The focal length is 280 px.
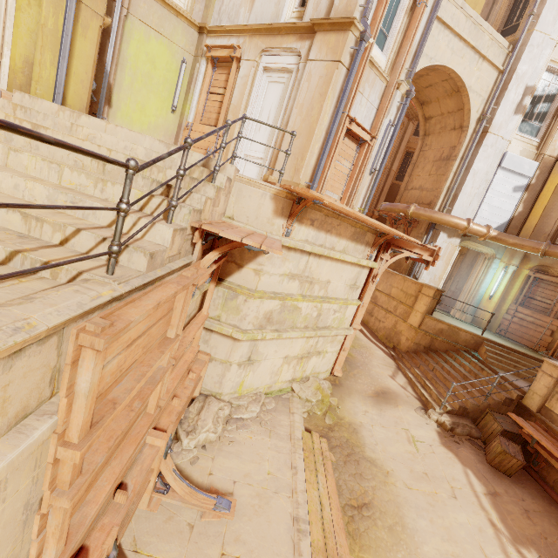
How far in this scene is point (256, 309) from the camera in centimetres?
611

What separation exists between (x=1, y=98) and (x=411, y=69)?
1064 cm

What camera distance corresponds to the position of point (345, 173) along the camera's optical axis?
9.31 m

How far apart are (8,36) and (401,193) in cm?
1496

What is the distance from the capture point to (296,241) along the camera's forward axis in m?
5.97

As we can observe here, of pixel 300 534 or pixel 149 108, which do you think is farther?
pixel 149 108

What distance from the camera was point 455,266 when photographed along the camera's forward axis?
1546 cm

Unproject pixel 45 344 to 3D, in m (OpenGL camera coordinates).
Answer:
(-1.40, -0.40, -1.68)

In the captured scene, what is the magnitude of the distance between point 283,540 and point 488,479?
5863mm

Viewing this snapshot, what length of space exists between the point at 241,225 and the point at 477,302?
43.0 ft

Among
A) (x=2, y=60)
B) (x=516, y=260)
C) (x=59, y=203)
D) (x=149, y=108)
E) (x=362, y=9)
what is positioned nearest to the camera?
(x=59, y=203)

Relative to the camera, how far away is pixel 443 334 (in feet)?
37.6

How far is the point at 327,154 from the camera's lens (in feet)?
25.8

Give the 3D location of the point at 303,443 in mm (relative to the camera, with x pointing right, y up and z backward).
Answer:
(552, -3654, -6203)

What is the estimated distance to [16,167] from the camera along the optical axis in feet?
11.5

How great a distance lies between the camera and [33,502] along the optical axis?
6.89 ft

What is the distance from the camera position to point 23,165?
3510 millimetres

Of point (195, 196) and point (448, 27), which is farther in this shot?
point (448, 27)

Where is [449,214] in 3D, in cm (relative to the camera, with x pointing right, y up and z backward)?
(763, 291, -1249)

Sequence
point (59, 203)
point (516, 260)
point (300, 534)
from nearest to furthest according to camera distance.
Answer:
point (59, 203)
point (300, 534)
point (516, 260)

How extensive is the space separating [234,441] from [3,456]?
4845mm

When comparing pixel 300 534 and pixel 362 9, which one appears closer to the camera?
pixel 300 534

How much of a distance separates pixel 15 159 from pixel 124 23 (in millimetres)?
8039
